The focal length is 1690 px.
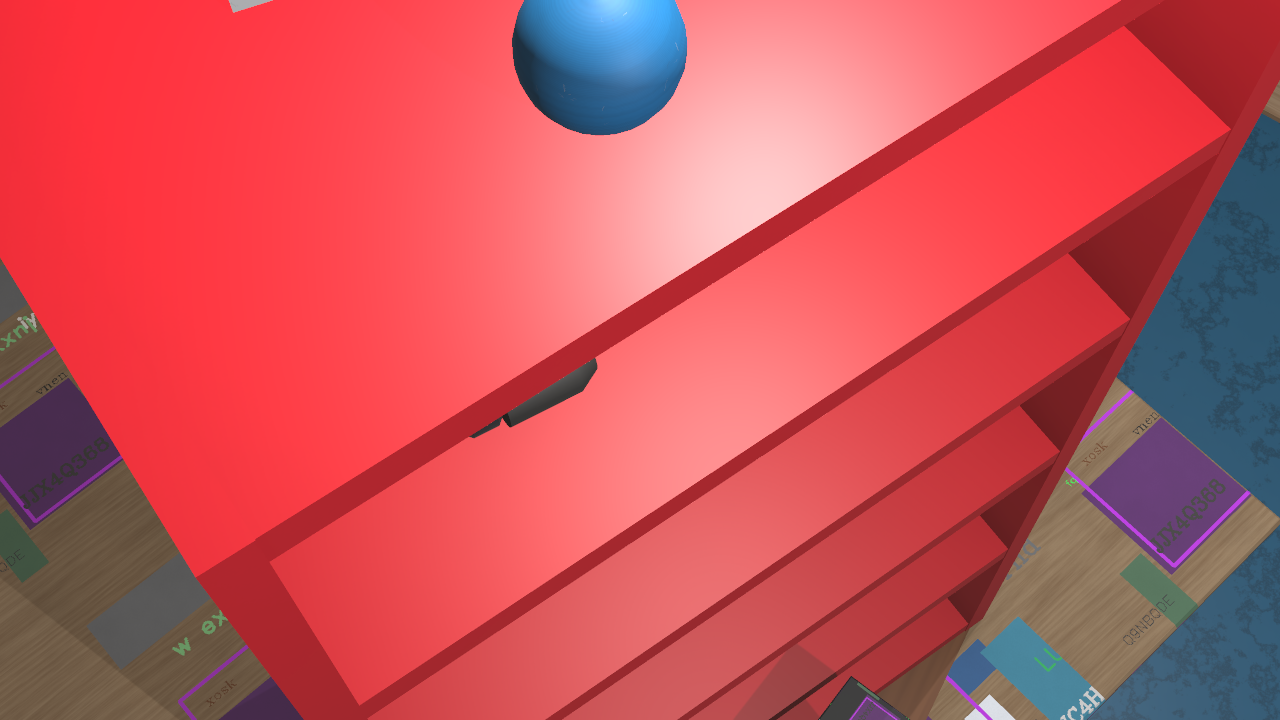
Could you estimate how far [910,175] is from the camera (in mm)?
549

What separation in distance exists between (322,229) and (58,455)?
31.24 inches

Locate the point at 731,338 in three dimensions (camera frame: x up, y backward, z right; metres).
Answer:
(0.007, -0.523, 0.028)

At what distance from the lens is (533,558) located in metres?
0.492

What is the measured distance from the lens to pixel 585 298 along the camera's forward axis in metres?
0.378

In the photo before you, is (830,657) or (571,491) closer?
(571,491)

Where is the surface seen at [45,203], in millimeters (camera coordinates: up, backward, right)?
(36, -391, -138)

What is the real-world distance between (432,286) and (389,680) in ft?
0.481

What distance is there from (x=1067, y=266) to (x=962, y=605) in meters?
0.390

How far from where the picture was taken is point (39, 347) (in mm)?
1147

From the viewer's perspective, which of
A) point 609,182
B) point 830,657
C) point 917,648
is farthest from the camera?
point 917,648

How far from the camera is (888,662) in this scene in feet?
3.368

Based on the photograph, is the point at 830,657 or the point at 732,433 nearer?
the point at 732,433

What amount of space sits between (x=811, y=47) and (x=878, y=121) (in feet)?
0.086

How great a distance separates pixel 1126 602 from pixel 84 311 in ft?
2.689

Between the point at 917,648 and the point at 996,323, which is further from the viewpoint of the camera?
the point at 917,648

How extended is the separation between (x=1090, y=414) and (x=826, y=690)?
318 mm

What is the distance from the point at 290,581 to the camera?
1.609 ft

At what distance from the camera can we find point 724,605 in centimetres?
63.6

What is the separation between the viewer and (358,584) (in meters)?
0.490

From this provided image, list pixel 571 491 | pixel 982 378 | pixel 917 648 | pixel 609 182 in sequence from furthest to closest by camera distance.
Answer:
pixel 917 648 → pixel 982 378 → pixel 571 491 → pixel 609 182

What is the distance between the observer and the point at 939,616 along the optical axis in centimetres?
103.9

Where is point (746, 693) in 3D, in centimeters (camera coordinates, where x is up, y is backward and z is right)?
(-17.4, -88.3, 5.6)
